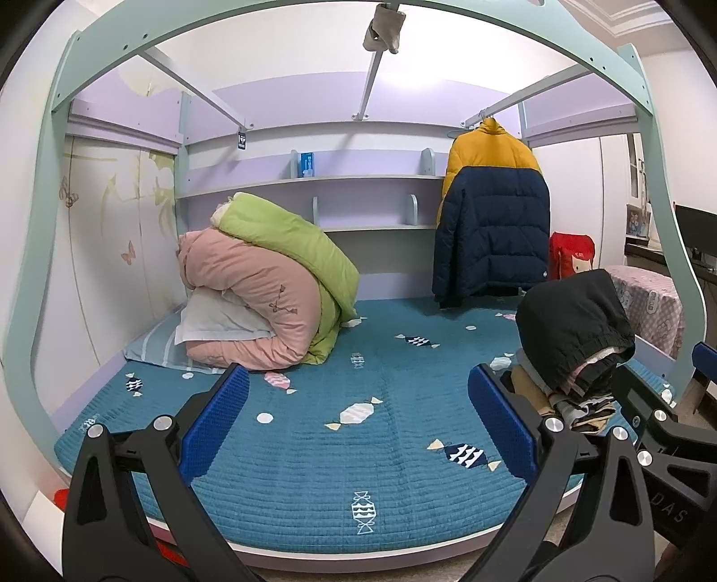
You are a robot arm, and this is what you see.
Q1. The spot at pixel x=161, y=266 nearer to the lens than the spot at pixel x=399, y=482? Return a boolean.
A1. False

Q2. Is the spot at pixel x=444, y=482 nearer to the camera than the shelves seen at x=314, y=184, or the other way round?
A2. The spot at pixel x=444, y=482.

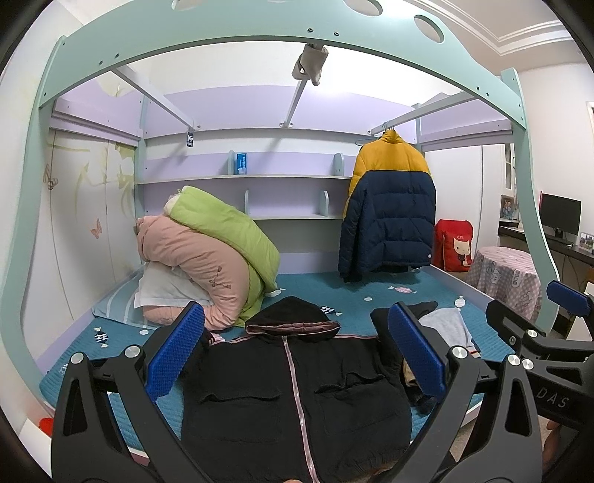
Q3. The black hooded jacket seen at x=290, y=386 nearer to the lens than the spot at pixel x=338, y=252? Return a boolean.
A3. True

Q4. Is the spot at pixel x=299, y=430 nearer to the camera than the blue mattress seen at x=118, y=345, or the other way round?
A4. The spot at pixel x=299, y=430.

